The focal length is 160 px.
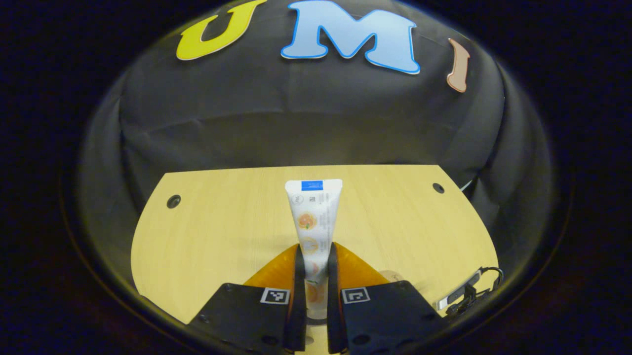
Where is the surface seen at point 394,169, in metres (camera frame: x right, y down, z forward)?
(0.316, -0.050, 0.580)

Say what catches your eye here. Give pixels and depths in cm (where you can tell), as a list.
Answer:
- white toothpaste tube [312, 212]: 9.4 cm
- cork coaster [393, 275]: 25.3 cm
- cable [501, 274]
- wooden desktop [222, 232]: 32.1 cm
- black cloth wall [306, 123]: 46.1 cm

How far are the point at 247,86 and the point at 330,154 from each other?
37.9 centimetres

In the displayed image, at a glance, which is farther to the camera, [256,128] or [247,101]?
[256,128]

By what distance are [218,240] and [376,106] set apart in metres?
0.621

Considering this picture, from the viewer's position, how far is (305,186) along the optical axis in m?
0.090

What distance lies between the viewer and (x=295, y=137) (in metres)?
0.490

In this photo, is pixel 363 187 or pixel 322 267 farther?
pixel 363 187

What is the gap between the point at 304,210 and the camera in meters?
0.093

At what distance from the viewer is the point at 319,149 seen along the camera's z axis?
1.724 feet

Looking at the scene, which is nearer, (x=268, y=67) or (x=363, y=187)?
(x=268, y=67)

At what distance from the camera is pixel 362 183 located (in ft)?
1.644

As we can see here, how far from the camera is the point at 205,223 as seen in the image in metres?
0.331

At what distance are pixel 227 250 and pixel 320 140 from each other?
1.483ft

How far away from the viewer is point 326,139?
0.505m

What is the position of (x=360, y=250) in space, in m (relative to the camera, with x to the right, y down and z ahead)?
(0.101, 0.180, 0.316)

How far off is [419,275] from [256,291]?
38.2cm

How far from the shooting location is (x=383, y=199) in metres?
0.448
